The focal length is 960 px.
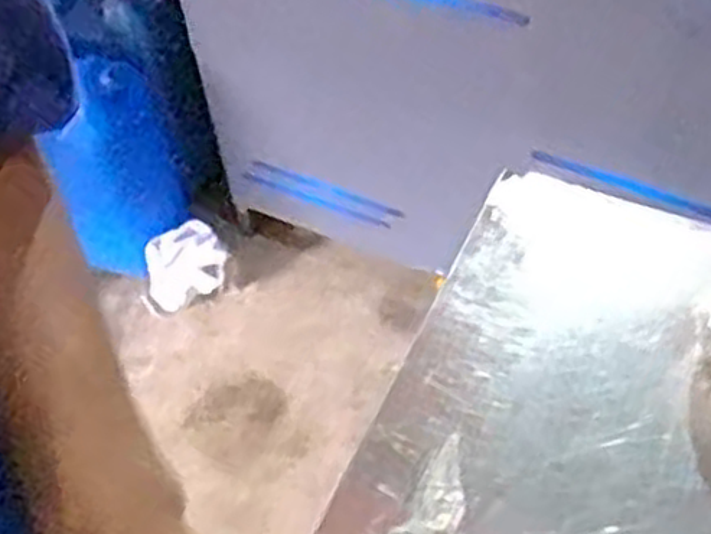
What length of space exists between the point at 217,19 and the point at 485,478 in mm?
1035

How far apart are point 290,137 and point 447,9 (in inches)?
17.23

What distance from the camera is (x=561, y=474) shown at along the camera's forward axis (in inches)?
25.30

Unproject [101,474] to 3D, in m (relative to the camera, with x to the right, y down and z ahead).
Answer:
(-0.097, 0.079, 0.382)

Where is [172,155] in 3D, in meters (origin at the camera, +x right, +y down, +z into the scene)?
(-0.308, -0.190, 1.656)

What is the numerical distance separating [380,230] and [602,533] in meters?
1.032

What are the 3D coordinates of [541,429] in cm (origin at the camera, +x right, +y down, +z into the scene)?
(13.0, 11.4, 66.6)

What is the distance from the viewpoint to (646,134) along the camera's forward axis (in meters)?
1.178

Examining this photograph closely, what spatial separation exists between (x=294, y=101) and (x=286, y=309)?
38.4 cm

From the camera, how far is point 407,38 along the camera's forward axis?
1.305 metres

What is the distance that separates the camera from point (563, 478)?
64.1 cm

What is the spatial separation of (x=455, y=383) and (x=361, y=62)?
0.794 metres

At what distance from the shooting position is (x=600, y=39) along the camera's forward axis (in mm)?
1116

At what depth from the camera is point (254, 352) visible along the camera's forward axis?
164.9 centimetres

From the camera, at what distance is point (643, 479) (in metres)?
0.638

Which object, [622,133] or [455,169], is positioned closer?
[622,133]

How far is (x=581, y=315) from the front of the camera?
0.727 meters

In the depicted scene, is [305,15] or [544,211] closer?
[544,211]

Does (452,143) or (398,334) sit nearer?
(452,143)

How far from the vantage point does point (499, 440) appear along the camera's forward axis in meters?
0.665

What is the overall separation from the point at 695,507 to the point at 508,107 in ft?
2.553

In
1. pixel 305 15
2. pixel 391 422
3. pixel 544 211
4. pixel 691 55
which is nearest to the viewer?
pixel 391 422

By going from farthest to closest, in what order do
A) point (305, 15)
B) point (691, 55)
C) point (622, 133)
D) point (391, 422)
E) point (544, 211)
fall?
point (305, 15)
point (622, 133)
point (691, 55)
point (544, 211)
point (391, 422)
